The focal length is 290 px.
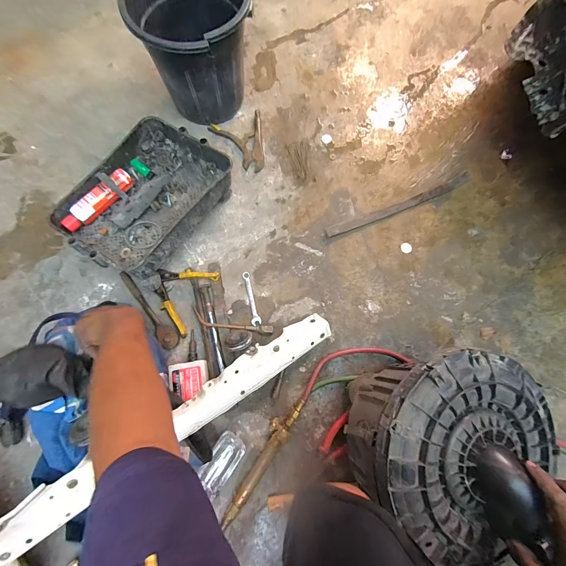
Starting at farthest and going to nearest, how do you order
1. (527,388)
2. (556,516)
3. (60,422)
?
(60,422) → (527,388) → (556,516)

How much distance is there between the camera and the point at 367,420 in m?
0.555

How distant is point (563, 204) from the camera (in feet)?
2.734

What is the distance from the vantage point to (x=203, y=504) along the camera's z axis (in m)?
0.256

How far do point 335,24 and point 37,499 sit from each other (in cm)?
152.1

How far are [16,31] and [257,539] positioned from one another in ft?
5.525

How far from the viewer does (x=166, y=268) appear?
780 mm

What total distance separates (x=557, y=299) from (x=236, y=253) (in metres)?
0.859

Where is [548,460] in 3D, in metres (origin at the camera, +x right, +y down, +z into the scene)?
(0.444, 0.296, 0.487)

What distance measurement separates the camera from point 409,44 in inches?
39.47

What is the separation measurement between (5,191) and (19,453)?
698 mm

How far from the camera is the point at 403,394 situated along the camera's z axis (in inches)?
17.60

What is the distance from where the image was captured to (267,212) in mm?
845

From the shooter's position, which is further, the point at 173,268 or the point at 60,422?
the point at 173,268

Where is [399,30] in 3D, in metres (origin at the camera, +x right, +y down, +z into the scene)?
(0.405, -0.880, 1.017)

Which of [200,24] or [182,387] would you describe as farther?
[200,24]

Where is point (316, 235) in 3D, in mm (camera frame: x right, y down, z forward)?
(94, -132, 818)

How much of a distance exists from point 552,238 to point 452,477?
74.6 centimetres

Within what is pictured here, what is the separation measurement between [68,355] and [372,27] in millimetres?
1333

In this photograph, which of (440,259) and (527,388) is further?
(440,259)

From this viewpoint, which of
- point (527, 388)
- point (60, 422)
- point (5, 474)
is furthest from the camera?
point (5, 474)

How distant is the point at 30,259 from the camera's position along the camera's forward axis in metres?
0.773

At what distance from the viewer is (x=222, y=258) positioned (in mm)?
799
